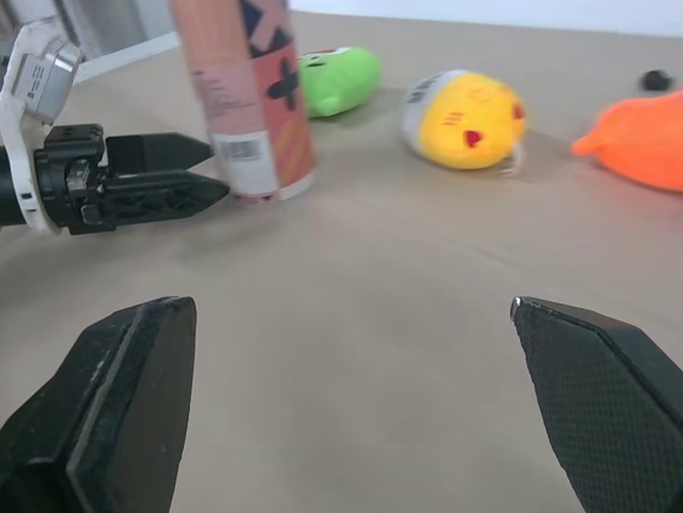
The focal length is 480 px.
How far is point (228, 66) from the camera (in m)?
0.267
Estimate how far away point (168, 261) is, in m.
0.288
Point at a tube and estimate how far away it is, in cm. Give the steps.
Pixel: (241, 85)
Edge pixels: (196, 92), (298, 74)
Apparent size = sqrt((298 - 196)^2 + (92 - 74)^2) = 104 px
Actual size: about 6.2 cm
Depth = focal length * actual size / apparent size = 480 * 6.2 / 104 = 28.6 cm
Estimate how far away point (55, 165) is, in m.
0.269
